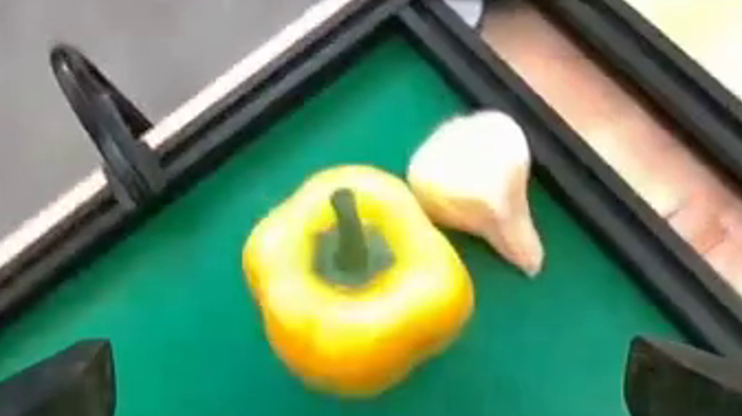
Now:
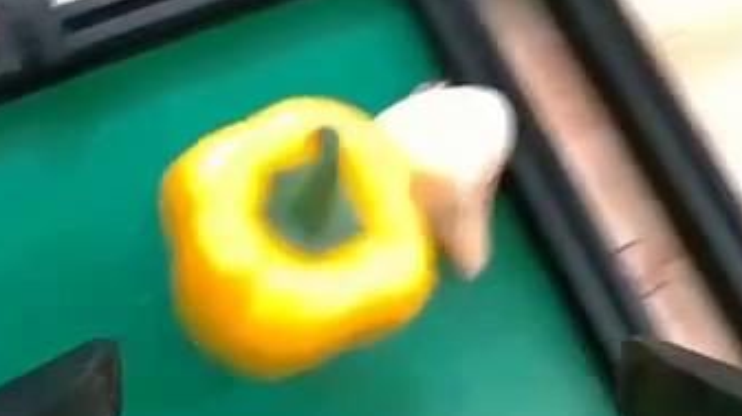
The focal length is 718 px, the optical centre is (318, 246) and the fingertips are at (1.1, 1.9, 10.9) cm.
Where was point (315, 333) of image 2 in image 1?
[379, 353]
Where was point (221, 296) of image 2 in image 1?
[293, 339]
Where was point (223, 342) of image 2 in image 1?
[310, 375]
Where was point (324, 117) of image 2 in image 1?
[340, 181]
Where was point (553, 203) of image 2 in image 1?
[592, 192]
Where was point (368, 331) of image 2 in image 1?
[428, 342]
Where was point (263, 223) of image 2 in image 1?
[316, 275]
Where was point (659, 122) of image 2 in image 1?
[675, 90]
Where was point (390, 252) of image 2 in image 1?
[422, 273]
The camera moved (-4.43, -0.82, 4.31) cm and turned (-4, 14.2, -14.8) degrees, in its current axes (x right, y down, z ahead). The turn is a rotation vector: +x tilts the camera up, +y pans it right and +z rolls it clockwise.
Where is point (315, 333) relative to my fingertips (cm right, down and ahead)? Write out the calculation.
Match in image 1: (379, 353)
Lens distortion: small
Without the rotation = (379, 353) rotated by (4, -14.2, 14.8) degrees = (179, 293)
Disparity in x = 179 - 315 = -136 px
Pixels from centre = 179 - 318 = -139 px
Depth = (focal length × move right - pixels from centre × move ahead) / disparity = (718 × (-4.43) - (-139) × 4.31) / (-136) = (-3180.74 - (-599.09)) / (-136) = -2581.65 / (-136) = 19.0 cm
Right of the camera = (x - centre x) × depth / focal length = (315 - 318) × 19.0 / 718 = -0.1 cm
Down from the camera = (y - centre y) × depth / focal length = (333 - 246) × 19.0 / 718 = 2.3 cm
Offset = (right, down, depth) - fingertips = (-0.1, 2.3, 19.0) - (1.1, 1.9, 10.9) = (-1.2, 0.4, 8.1) cm
Between the fingers? no
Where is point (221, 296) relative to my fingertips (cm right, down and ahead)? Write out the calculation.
Match in image 1: (293, 339)
Lens distortion: small
Without the rotation = (293, 339) rotated by (4, -14.2, 14.8) degrees = (94, 258)
Disparity in x = 94 - 221 = -127 px
Pixels from centre = 94 - 318 = -224 px
Depth = (focal length × move right - pixels from centre × move ahead) / disparity = (718 × (-4.43) - (-224) × 4.31) / (-127) = (-3180.74 - (-965.44)) / (-127) = -2215.3 / (-127) = 17.4 cm
Right of the camera = (x - centre x) × depth / focal length = (221 - 318) × 17.4 / 718 = -2.4 cm
Down from the camera = (y - centre y) × depth / focal length = (296 - 246) × 17.4 / 718 = 1.2 cm
Offset = (right, down, depth) - fingertips = (-2.4, 1.2, 17.4) - (1.1, 1.9, 10.9) = (-3.5, -0.7, 6.5) cm
Between the fingers? no
